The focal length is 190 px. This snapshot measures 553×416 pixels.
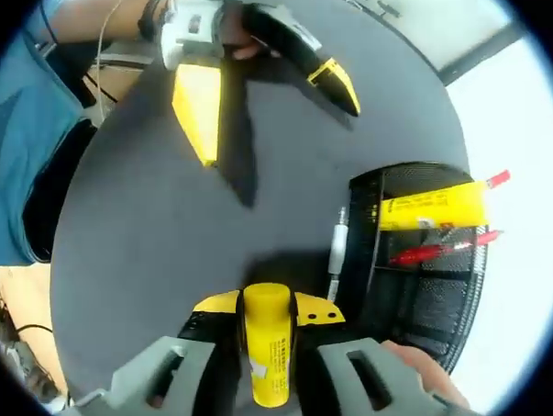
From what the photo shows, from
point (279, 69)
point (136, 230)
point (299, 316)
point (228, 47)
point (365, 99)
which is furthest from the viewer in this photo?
point (365, 99)

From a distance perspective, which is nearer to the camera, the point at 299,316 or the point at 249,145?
the point at 299,316

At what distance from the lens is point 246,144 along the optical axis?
0.142 metres

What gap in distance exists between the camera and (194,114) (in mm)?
67

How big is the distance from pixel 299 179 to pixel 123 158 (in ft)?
0.462

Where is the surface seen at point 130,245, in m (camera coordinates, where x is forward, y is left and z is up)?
(0.106, 0.101, -0.027)

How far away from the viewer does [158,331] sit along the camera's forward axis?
0.101 m

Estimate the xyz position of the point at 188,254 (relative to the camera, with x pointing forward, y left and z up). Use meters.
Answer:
(0.119, 0.059, -0.032)

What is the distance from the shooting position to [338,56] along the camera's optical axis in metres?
0.198

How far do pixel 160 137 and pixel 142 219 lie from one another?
0.063 m

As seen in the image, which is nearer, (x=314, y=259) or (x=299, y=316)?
(x=299, y=316)

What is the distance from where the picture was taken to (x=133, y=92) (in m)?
0.116

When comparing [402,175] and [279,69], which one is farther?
[279,69]

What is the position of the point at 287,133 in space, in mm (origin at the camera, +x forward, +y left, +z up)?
(154, -9, 62)

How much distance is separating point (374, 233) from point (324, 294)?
6.4 centimetres

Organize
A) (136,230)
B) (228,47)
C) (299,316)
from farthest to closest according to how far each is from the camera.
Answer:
(228,47)
(136,230)
(299,316)

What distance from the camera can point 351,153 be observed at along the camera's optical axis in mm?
172

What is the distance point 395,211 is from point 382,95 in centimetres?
18.3

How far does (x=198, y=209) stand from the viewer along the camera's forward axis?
0.125 meters

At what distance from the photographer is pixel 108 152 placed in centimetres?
10.6

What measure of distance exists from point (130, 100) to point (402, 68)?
0.476 m

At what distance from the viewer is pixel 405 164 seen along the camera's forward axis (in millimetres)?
115

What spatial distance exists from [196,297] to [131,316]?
2.27 inches
